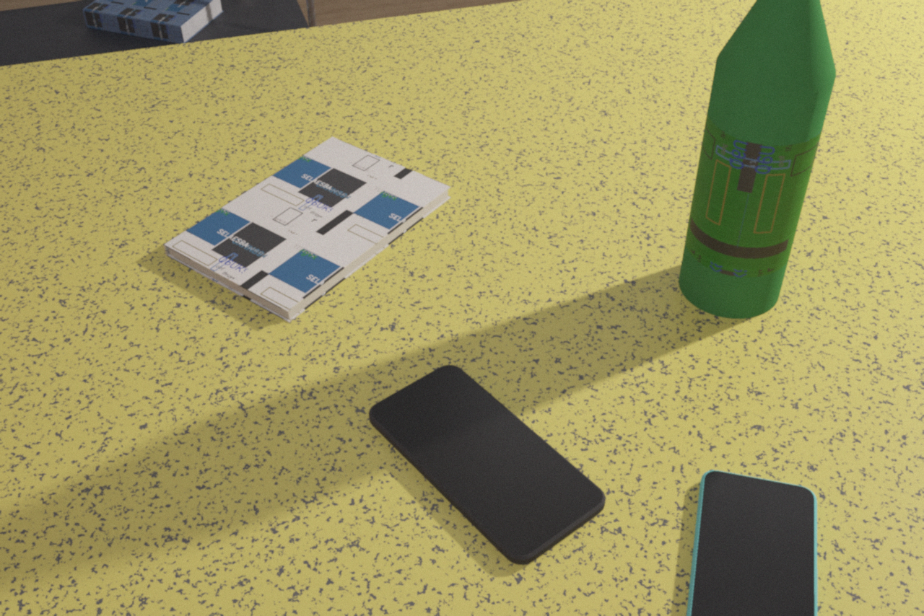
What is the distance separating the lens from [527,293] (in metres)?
0.784

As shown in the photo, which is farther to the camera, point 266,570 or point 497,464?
point 497,464

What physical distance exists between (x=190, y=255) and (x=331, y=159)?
16.7 centimetres

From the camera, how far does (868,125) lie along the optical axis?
3.156ft

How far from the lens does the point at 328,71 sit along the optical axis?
3.443ft

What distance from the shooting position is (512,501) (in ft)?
2.047

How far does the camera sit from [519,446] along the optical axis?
0.657m

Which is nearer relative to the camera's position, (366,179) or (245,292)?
(245,292)

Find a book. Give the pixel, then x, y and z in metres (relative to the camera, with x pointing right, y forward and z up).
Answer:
(307, 226), at (-0.125, 0.830, 0.066)

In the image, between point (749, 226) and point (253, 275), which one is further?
point (253, 275)

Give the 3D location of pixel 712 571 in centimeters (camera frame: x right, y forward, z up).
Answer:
(14.3, 58.6, -15.1)

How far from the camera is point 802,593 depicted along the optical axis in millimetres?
574

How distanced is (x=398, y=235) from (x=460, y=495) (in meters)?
0.277

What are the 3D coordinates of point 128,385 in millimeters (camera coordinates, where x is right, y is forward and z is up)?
(-232, 712, -54)

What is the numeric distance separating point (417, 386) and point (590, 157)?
12.98 inches

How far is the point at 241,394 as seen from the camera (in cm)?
70.5

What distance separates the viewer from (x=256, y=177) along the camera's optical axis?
904mm

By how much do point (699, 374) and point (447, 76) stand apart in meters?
0.464
